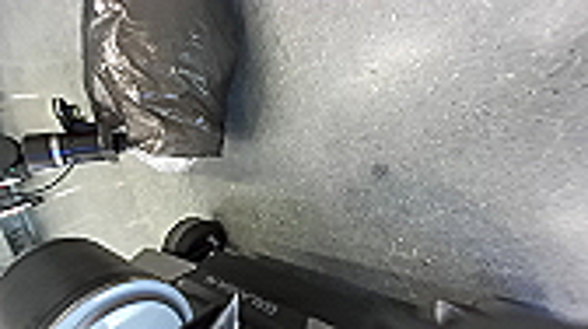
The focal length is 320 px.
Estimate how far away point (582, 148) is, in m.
0.289
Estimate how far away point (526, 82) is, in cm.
30.0
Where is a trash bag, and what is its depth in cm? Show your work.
Position in the image: (169, 75)
Edges: (85, 78), (225, 78)
Size in the image = 225 - 85 = 140 px
True size ≈ 20.1 cm
Depth = focal length * true size / size in the image = 320 * 20.1 / 140 = 45.9 cm
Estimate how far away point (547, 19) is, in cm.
27.7
